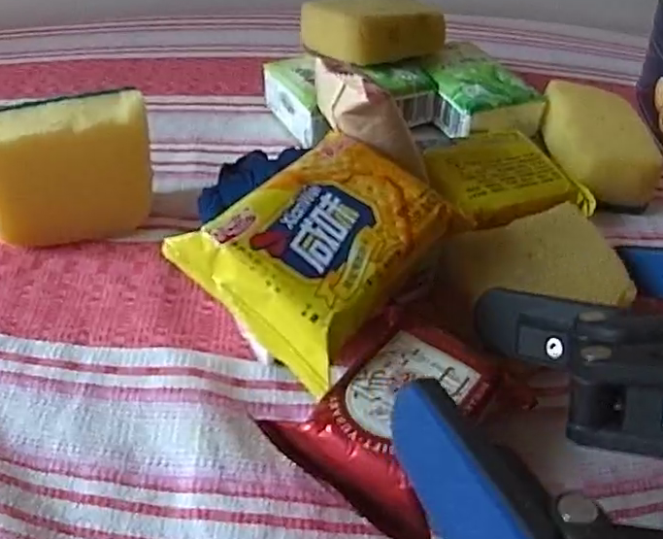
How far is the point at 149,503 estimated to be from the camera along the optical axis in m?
0.149

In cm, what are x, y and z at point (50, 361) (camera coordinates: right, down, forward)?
(-9.0, 3.2, 17.7)

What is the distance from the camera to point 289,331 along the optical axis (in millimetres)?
154

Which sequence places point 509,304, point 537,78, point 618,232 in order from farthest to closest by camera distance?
1. point 537,78
2. point 618,232
3. point 509,304

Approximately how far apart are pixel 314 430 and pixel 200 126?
0.617 feet

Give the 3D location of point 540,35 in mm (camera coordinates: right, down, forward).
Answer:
(169, -167, 410)

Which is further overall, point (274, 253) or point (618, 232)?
point (618, 232)

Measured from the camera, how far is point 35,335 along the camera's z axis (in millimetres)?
184

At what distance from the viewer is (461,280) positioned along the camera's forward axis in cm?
19.2

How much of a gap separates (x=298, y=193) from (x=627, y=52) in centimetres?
37.3

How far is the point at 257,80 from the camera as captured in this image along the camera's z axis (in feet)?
1.061

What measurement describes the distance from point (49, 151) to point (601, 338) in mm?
178

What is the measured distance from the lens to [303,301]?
0.153 metres

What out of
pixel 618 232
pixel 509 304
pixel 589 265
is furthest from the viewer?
pixel 618 232

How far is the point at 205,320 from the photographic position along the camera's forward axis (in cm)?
19.6

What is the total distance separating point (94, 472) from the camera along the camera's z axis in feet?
0.500

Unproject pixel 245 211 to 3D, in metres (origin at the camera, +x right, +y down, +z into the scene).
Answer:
(-0.025, -0.017, 0.167)

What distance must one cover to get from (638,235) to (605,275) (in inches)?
2.89

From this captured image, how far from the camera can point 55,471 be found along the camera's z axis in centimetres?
15.0

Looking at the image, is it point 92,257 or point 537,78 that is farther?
point 537,78

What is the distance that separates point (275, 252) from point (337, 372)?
0.118 feet

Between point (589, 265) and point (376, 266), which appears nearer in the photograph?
point (376, 266)

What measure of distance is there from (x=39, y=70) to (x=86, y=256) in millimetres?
183
